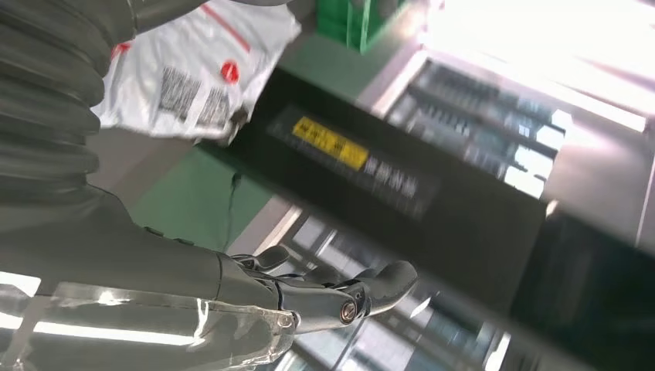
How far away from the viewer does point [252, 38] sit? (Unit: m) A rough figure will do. I'd estimate 0.39 metres.
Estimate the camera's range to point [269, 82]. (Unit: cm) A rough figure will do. Depth: 47 centimetres.
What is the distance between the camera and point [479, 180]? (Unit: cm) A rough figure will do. The camera is 40 centimetres from point [479, 180].
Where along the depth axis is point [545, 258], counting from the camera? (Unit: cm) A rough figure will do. About 35 centimetres.
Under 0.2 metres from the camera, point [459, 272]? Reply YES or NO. NO.
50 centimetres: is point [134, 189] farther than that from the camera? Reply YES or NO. NO.
